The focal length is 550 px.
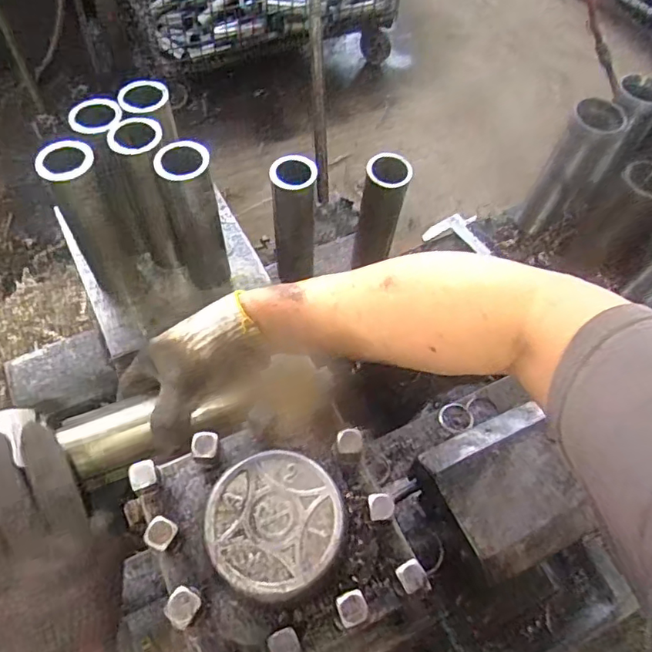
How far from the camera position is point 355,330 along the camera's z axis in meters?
0.392

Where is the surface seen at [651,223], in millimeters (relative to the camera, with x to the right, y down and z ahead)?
(334, -106, 564)

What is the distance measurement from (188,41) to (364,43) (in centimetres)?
68.6

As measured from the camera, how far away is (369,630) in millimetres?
429

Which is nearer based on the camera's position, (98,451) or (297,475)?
(297,475)

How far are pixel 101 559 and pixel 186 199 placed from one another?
29.0 centimetres

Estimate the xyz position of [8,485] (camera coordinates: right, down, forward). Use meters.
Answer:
(-0.205, 0.103, 0.355)

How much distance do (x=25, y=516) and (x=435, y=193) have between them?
1811mm

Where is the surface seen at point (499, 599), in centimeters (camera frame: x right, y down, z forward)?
(16.2, 25.5, 51.3)

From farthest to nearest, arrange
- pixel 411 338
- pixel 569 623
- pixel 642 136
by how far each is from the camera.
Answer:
pixel 642 136 → pixel 569 623 → pixel 411 338

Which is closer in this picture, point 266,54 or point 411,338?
point 411,338

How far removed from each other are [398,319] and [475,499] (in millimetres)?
185

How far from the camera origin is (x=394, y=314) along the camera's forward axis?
1.223 feet

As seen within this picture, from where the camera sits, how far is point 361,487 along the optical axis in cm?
37.9

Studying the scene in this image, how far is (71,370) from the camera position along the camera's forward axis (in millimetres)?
591

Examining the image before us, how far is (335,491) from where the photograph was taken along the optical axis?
33.4 centimetres

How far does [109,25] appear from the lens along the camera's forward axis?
192.6cm

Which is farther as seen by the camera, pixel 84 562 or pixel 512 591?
pixel 512 591

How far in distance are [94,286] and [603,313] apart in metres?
0.488

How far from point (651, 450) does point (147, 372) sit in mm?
349

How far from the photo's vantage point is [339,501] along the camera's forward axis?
33.2 centimetres

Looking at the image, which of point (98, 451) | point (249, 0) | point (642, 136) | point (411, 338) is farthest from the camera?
point (249, 0)

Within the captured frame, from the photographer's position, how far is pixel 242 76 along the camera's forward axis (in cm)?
198.8
